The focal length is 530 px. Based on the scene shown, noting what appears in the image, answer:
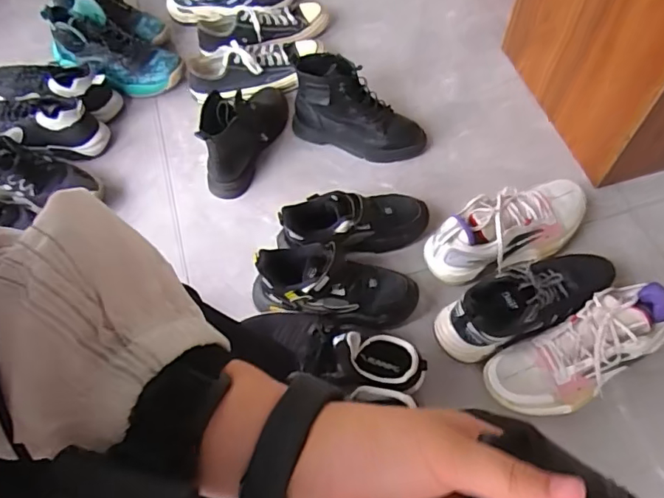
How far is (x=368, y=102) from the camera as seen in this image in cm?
98.8

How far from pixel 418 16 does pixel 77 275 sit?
1175 millimetres

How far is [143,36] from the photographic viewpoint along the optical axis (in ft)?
3.868

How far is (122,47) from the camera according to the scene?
111.8 centimetres

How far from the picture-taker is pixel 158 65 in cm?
112.9

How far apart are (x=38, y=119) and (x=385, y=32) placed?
767 mm

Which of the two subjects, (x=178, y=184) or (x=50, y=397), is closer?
(x=50, y=397)

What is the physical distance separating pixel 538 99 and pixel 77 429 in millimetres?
1088

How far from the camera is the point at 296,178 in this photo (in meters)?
1.026

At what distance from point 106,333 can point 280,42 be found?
3.337 feet

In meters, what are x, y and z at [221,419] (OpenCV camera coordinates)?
(-0.053, 0.081, 0.252)

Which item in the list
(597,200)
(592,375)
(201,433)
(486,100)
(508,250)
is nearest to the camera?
(201,433)

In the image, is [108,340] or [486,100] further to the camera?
[486,100]

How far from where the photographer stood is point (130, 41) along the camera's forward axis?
1125mm

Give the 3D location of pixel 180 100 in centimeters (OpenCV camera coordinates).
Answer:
(-32.3, -31.7, 112.7)

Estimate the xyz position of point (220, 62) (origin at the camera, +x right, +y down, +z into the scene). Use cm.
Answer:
(-23.0, -38.6, 109.6)

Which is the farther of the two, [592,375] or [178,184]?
[178,184]

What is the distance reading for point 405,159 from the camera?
40.45 inches

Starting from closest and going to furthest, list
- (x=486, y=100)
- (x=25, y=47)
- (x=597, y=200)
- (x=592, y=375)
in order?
(x=592, y=375) < (x=597, y=200) < (x=486, y=100) < (x=25, y=47)

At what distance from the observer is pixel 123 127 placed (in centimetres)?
112.0

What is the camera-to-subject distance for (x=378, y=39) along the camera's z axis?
1.226 metres

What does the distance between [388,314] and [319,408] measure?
58.4 centimetres

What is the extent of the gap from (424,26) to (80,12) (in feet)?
2.484
